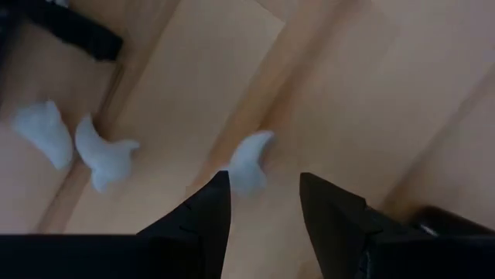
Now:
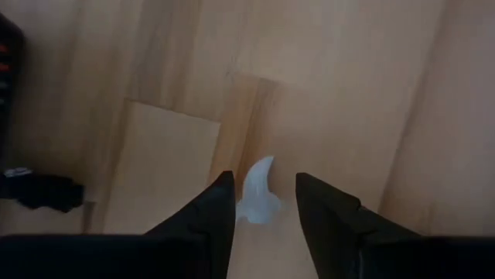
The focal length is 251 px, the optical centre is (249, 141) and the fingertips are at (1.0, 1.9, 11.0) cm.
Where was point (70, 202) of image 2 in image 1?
[106, 52]
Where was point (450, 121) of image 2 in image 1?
out of view
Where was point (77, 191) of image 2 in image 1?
[116, 43]
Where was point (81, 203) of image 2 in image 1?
[115, 60]
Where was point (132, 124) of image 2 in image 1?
out of view
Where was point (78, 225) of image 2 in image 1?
[104, 87]
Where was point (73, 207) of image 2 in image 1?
[107, 58]
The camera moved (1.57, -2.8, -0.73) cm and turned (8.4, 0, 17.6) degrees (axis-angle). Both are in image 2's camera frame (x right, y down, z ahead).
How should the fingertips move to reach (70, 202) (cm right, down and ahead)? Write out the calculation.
In image 1: (106, 52)
Lens distortion: small
Without the rotation = (106, 52) rotated by (-8.4, 0, -17.6) degrees = (96, 136)
Disparity in y = 136 − 202 = -66 px
Pixels from centre = 136 − 141 = -5 px
Depth = (focal length × move down − pixels from centre × move ahead) ÷ disparity = (251 × (-2.8) − (-5) × (-0.73)) ÷ (-66) = (-702.8 − 3.65) ÷ (-66) = -706.45 ÷ (-66) = 10.7 cm
Right of the camera = (x − centre x) × depth ÷ focal length = (70 − 249) × 10.7 ÷ 251 = -7.6 cm
Down from the camera = (y − centre y) × depth ÷ focal length = (202 − 141) × 10.7 ÷ 251 = 2.6 cm
From the fingertips = (right, down, depth) − fingertips = (-7.6, 2.6, 10.7) − (1.0, 1.9, 11.0) = (-8.6, 0.7, -0.3) cm
Between the fingers? no
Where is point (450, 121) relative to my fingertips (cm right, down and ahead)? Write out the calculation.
In image 1: out of view, so can't triangulate
Depth ≈ 13.1 cm
Right of the camera = (x − centre x) × depth ÷ focal length = (450 − 249) × 13.1 ÷ 251 = 10.5 cm
Down from the camera = (y − centre y) × depth ÷ focal length = (121 − 141) × 13.1 ÷ 251 = -1.0 cm
From the fingertips = (right, down, depth) − fingertips = (10.5, -1.0, 13.1) − (1.0, 1.9, 11.0) = (9.5, -2.9, 2.1) cm
Between the fingers? no
